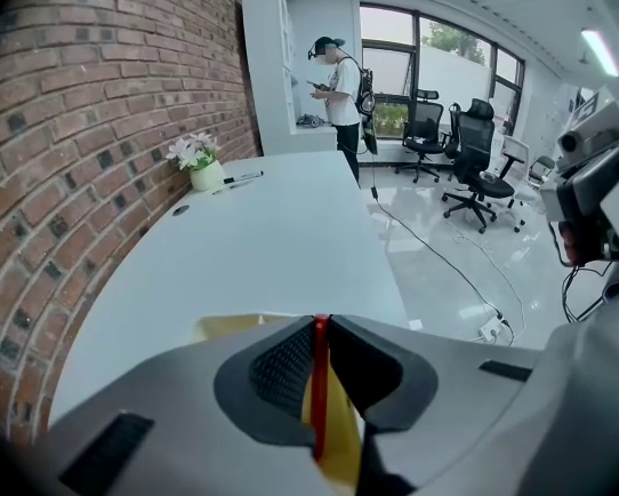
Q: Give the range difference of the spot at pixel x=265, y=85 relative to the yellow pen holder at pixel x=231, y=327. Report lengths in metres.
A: 0.77 m, approximately.
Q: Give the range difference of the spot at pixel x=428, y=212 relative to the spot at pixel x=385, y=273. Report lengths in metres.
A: 1.27 m, approximately.
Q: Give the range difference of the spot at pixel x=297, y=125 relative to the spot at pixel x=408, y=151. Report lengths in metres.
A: -0.51 m, approximately.
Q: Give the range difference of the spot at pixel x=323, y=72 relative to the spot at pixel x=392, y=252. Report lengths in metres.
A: 0.32 m, approximately.
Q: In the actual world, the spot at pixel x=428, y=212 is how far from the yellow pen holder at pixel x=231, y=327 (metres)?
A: Around 1.95 m, point to point.
